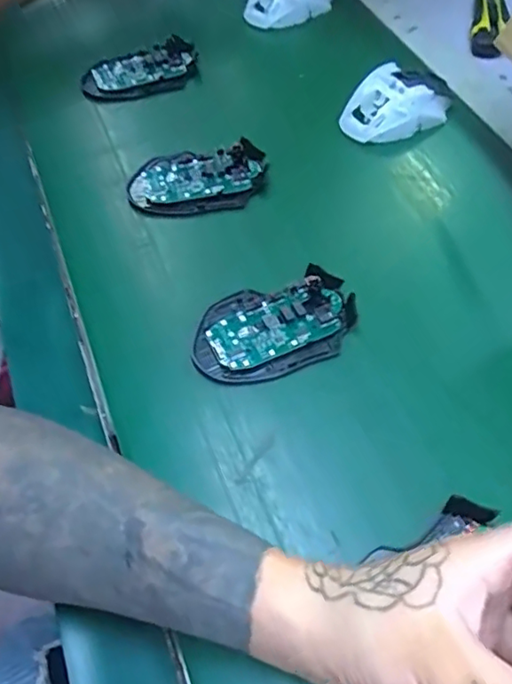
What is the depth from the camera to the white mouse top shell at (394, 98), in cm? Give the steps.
Edge pixels: (347, 102), (451, 102)
Physical size across the line of sight ≈ 9.7 cm
Size in the image = 451 - 347 = 104 px
Focal length ≈ 570 px
Distance from the camera = focal length × physical size / size in the image = 570 × 9.7 / 104 = 53.2 cm
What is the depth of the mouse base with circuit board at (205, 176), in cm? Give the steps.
Edge pixels: (128, 199), (267, 166)
Physical size across the line of sight ≈ 12.3 cm
Size in the image = √((267 - 128)² + (199 - 166)²) = 143 px
Distance from the camera = focal length × physical size / size in the image = 570 × 12.3 / 143 = 49.0 cm
